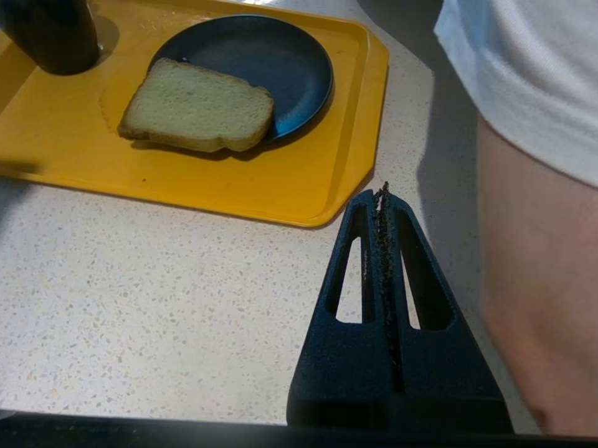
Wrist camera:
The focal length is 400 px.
**Give me the range from the camera to point (28, 318). (Unit: cm)**
about 35.0 cm

**How far away does point (107, 372) sit from the point where this was shot in cm?**
about 32.5 cm

**quick check: point (288, 330) or point (334, 182) closer to cam?**
point (288, 330)

**Depth of point (185, 82) from the viewer in cm?**
about 42.7 cm

